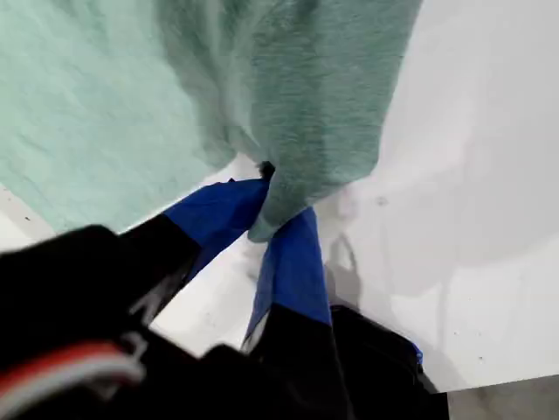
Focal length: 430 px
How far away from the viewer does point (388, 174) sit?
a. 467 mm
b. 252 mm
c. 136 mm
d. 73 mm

b

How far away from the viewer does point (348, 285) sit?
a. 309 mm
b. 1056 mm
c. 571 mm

a

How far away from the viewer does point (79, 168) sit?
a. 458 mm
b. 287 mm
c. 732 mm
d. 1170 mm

b

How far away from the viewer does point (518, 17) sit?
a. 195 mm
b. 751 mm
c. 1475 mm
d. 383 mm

a

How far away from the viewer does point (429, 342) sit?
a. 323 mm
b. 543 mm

a

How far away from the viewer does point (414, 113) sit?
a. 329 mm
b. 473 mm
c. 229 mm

c

